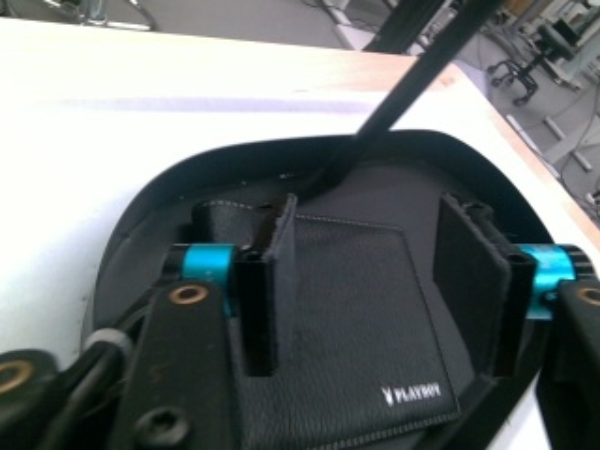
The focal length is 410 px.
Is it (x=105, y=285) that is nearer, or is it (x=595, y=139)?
(x=105, y=285)

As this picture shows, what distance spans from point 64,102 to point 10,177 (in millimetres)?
47

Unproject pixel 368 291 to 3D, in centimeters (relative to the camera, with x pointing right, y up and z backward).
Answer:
(3.1, -3.0, -18.3)

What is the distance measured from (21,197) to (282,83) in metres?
0.182

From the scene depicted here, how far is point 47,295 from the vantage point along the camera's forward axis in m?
0.138

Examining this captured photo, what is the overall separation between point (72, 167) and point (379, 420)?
155 millimetres

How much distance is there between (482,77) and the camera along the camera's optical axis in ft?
8.306

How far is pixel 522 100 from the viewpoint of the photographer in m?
2.837

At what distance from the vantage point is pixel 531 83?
2914mm

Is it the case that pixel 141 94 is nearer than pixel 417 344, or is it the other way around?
pixel 417 344

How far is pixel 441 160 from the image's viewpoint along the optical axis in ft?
0.970

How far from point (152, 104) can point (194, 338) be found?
17.3 centimetres

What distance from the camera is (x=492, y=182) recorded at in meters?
0.299

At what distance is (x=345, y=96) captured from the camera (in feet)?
1.049

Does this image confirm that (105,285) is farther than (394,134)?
No

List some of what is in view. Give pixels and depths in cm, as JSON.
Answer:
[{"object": "wallet", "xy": [347, 329], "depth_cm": 16.6}]

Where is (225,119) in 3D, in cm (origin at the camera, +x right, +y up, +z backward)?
(-4.1, 5.9, -23.0)

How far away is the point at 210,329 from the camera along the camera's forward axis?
0.065m
